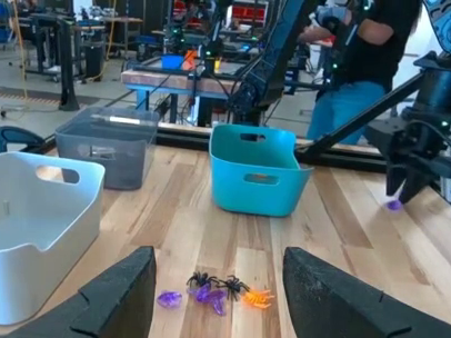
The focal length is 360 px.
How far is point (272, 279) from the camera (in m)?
0.390
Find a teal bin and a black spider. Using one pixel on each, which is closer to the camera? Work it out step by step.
Teal bin: pixel (260, 178), depth: about 51.5 cm
Black spider: pixel (233, 284), depth: about 37.3 cm
Compare the depths: 37.3 < 51.5
Closer: black spider
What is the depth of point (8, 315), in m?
0.298
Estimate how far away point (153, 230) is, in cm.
46.0
